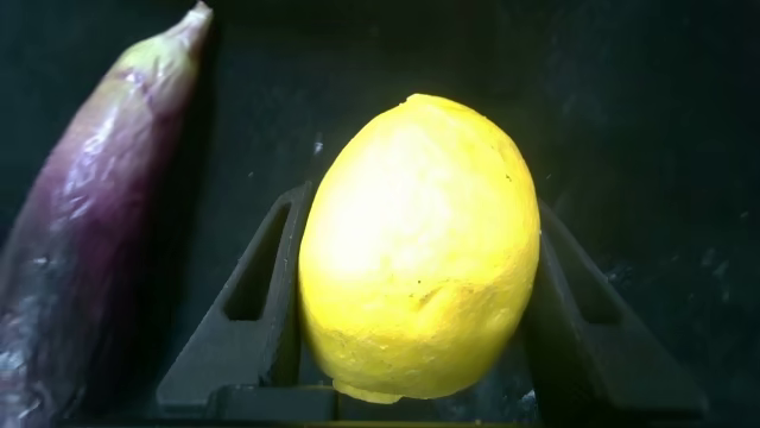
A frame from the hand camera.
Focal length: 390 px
Q: How much is the width of the yellow oval fruit? Report lengths in cm. No need to be exact.
A: 6
Q: What is the distance between the camera and the yellow oval fruit? Report lengths in cm. No need to be exact.
A: 9
